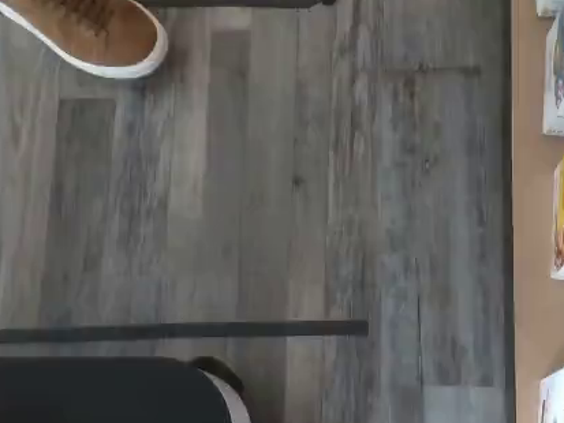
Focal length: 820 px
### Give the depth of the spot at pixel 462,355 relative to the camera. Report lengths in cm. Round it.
Roughly 99 cm.

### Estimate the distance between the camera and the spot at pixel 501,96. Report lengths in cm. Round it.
Roughly 108 cm from the viewpoint.

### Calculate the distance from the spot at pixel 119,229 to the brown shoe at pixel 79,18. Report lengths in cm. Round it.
28 cm or so.

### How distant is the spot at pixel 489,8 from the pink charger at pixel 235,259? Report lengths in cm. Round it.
I can't answer that: there isn't a pink charger in the photo.

